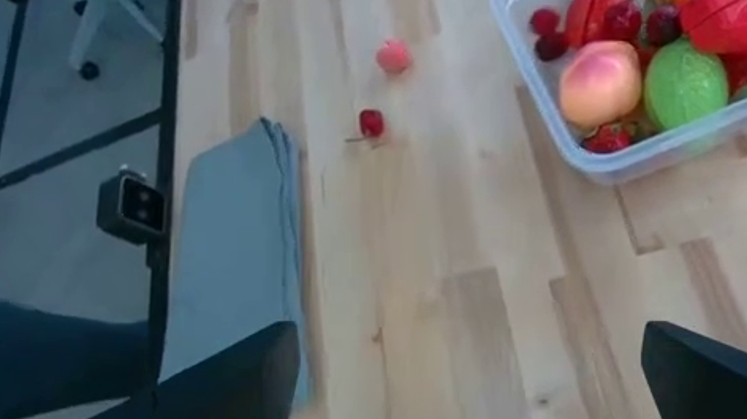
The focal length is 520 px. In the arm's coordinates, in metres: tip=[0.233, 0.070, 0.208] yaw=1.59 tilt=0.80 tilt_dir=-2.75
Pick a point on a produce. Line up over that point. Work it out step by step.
Produce: pixel (686, 81)
Where the gripper would land: (586, 415)
Gap right in the picture ~ 0.078 m
Gap up in the picture ~ 0.180 m
Picture right, in the arm's axes = (cos(yaw), sin(yaw)) = (cos(1.59), sin(1.59)) = (-0.019, 1.000)
Picture up, in the arm's axes = (-sin(yaw), cos(yaw)) = (-1.000, -0.019)
Move = gap right * picture right + gap up * picture up = 0.078 * (-0.019, 1.000) + 0.180 * (-1.000, -0.019) = (-0.181, 0.075) m
Target = tip + move = (0.233, 0.070) + (-0.181, 0.075) = (0.052, 0.145) m
Length of the move = sqrt((-0.181)**2 + 0.075**2) = 0.196 m
Lined up before the move (within 0.02 m)? 0.196 >= 0.02, so no
